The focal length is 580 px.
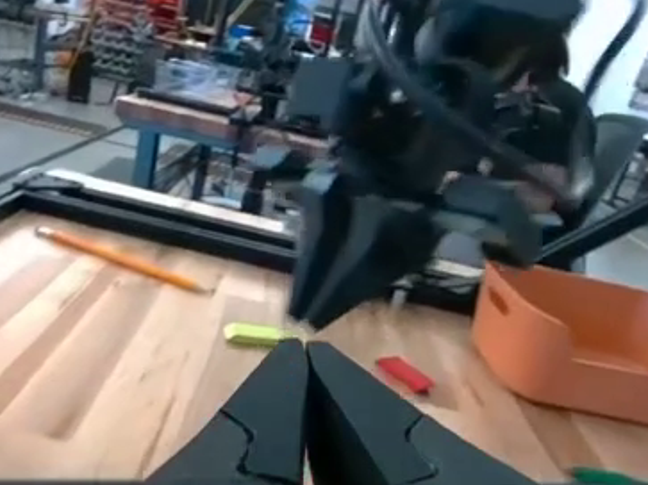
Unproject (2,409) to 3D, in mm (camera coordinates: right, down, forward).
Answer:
(-183, 95, 306)

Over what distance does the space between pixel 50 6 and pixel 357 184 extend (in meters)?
5.212

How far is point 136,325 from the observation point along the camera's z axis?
0.432 m

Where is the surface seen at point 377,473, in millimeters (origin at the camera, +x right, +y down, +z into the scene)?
(6, 25, 62)

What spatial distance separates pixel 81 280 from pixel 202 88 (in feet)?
5.147

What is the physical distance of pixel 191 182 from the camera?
2.578 metres

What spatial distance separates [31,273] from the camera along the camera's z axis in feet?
1.523

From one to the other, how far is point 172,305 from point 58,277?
102 mm

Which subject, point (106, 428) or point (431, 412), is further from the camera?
point (431, 412)

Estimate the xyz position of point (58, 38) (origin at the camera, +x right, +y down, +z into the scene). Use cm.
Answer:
(-223.9, -172.2, 470.8)

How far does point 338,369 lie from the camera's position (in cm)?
8.9

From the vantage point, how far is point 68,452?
0.953ft

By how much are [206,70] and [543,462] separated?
72.62 inches

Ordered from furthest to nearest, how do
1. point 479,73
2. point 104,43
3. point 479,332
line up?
point 104,43
point 479,332
point 479,73

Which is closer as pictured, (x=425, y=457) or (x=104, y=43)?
(x=425, y=457)

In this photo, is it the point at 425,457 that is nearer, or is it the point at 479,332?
the point at 425,457

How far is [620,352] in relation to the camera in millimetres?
596

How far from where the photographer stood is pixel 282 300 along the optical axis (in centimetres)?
54.6

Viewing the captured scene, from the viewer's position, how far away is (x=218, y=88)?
6.576 feet

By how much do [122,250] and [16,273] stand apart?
11.7 cm

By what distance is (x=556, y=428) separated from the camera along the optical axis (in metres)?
0.456

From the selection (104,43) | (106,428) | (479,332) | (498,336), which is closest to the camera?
(106,428)

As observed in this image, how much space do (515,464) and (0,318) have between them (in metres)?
0.373
